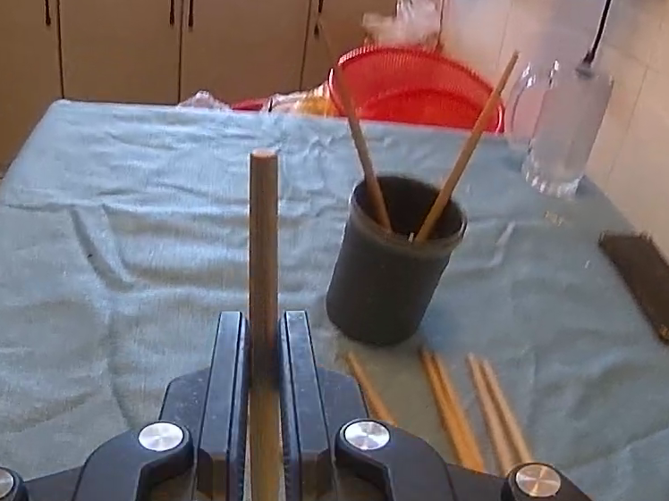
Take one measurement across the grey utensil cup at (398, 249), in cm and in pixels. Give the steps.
Real span ≈ 12.2 cm
Opposite edges: (375, 345), (416, 179)
Apparent span = √((416 − 375)² + (345 − 179)²) = 171 px
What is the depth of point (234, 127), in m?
0.647
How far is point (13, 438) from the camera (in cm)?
27.7
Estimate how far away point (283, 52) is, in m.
1.582
